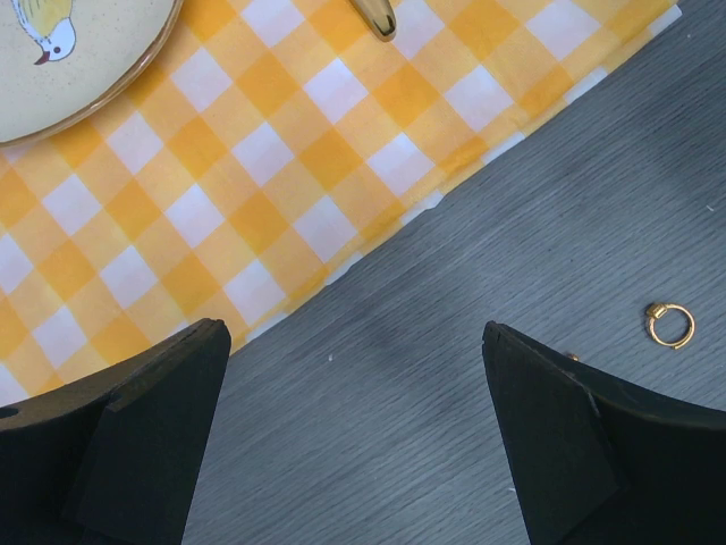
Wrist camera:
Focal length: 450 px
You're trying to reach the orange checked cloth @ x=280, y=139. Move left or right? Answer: Left.
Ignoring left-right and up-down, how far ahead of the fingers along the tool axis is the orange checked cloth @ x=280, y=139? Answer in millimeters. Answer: 120 millimeters.
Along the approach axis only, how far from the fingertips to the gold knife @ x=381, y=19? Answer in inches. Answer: 6.3 inches.
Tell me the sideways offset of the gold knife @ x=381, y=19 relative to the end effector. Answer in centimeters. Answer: 1.4 centimeters right.
